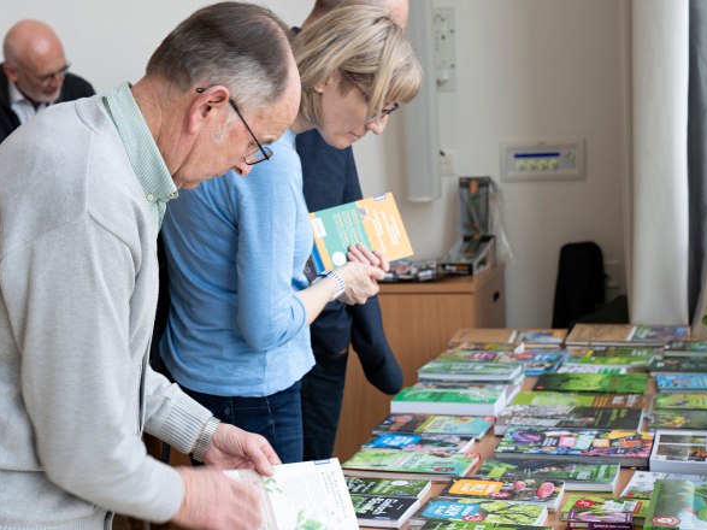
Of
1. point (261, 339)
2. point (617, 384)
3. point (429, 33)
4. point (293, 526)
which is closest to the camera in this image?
point (293, 526)

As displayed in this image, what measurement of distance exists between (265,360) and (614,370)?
1.14 metres

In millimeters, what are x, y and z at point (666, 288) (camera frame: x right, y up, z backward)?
(1036, -78, -3517)

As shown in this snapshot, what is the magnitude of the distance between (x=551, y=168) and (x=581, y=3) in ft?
2.24

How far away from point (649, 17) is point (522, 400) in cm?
150

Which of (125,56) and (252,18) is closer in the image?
(252,18)

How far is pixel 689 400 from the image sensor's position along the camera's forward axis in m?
2.43

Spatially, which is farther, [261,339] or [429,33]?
[429,33]

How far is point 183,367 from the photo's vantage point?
2080 millimetres

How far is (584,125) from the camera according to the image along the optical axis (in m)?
4.41

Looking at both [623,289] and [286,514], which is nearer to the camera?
[286,514]

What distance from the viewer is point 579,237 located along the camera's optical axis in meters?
4.49

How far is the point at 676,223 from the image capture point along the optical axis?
3.47 metres

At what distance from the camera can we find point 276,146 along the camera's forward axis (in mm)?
1890

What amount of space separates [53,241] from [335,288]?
44.7 inches

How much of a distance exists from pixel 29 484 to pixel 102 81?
3.95 metres

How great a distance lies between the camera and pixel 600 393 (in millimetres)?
2557

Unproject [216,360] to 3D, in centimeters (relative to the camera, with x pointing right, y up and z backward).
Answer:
(-27, -19, -205)

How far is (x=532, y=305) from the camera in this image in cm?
459

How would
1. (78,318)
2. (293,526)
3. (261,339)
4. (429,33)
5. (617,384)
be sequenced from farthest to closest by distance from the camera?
1. (429,33)
2. (617,384)
3. (261,339)
4. (293,526)
5. (78,318)

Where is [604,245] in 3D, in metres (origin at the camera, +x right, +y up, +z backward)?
(1.05, 0.08, -4.46)

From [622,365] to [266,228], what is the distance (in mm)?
1338

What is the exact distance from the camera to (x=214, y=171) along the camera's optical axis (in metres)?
1.39
